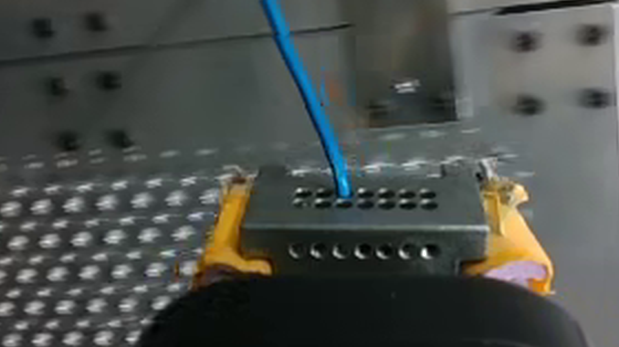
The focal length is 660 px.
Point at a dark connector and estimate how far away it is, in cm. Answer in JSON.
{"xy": [361, 235], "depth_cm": 11.7}
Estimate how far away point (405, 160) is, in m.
0.341
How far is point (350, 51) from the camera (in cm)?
33.3
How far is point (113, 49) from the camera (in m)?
0.351
